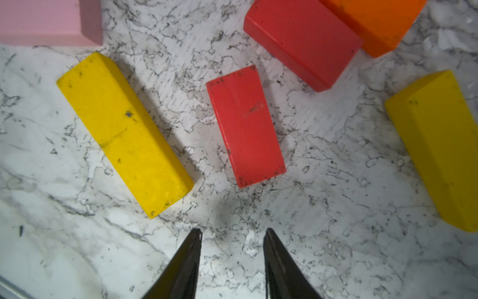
The off-center distance of the yellow bar @ x=97, y=90 from the gripper centerline is 0.077 m left.
Depth aside, aligning with the red block @ x=236, y=94 needs a move of 0.001 m right and 0.070 m up.
Distance from the claw tips to the orange bar @ x=381, y=20 is estimated at 0.139 m.
Measured along the approach axis, the fingertips are short of the yellow bar @ x=97, y=90 by 0.033 m.
In the eye-in-hand camera, the up/down gap between the gripper's aim and the yellow bar @ x=97, y=90 is 0.072 m up.
